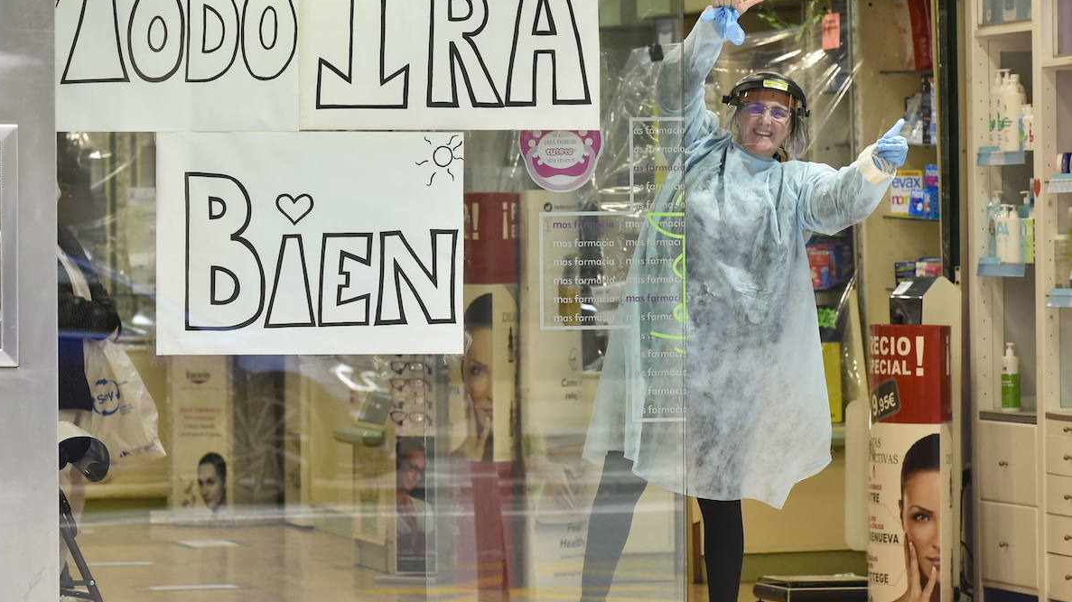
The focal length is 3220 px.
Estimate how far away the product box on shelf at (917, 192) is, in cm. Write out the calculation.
Opposite edges: (928, 164), (928, 219)
Real span ~ 20.0 cm
Span in pixels = 219 - 164 = 55 px
Distance from the camera = focal length * real span / span in pixels = 3220 * 20.0 / 55 = 1170.9 cm
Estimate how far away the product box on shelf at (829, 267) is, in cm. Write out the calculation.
Opposite edges: (828, 237), (828, 290)
Real span ~ 19.6 cm
Span in pixels = 290 - 237 = 53 px
Distance from the camera = focal length * real span / span in pixels = 3220 * 19.6 / 53 = 1190.8 cm
